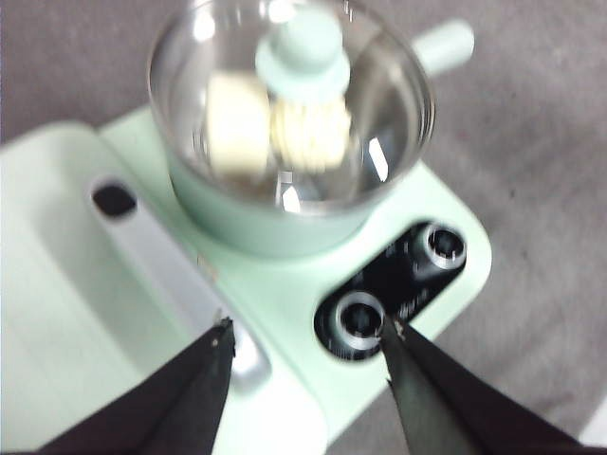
does the gripper need to shift right to line up with the lid seen at (256, 106)
(a) Yes
(b) No
b
I want to know how far the lid seen at (256, 106) is from the camera.
(a) 125 mm
(b) 62 mm
(c) 31 mm
(d) 252 mm
d
The lid seen at (256, 106): how far above or below the gripper axis, as the wrist camera sees it?
(a) up 49 mm
(b) down 49 mm
a
